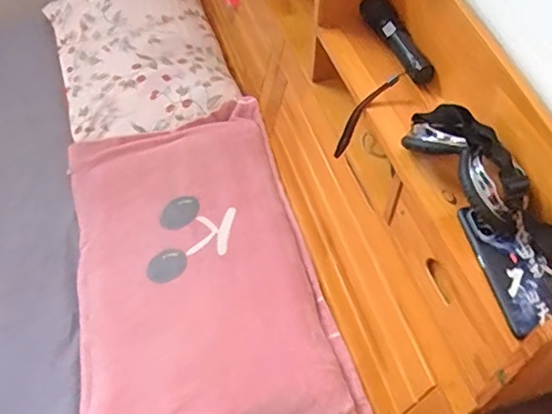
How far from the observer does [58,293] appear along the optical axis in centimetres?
106.1

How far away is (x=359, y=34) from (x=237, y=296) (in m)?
0.47

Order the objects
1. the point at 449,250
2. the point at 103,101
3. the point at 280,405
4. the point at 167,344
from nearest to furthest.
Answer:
the point at 449,250 → the point at 280,405 → the point at 167,344 → the point at 103,101

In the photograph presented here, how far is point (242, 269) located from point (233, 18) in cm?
75.0

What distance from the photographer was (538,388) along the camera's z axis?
0.60 m

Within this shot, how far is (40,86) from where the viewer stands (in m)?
1.47

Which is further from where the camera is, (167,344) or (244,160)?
(244,160)

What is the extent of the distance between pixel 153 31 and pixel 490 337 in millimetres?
1170

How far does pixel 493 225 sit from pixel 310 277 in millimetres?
437

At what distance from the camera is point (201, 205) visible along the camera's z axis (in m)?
1.07

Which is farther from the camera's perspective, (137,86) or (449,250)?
(137,86)

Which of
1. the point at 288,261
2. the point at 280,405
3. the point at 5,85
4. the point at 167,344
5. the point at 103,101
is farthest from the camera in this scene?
the point at 5,85

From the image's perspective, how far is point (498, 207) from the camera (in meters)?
0.58

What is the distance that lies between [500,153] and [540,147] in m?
0.06

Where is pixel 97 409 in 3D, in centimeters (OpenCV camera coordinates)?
(-29.0, 32.8, 83.0)

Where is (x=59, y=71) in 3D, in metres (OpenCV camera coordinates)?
(-0.592, -0.365, 1.479)

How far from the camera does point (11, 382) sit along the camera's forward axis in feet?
3.13

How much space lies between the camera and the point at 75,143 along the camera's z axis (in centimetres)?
126.1

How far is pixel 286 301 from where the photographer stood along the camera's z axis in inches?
36.41

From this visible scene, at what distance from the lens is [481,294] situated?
1.877ft

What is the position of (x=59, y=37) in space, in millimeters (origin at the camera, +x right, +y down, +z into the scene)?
(-597, -460, 1499)

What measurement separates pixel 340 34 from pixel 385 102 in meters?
0.18
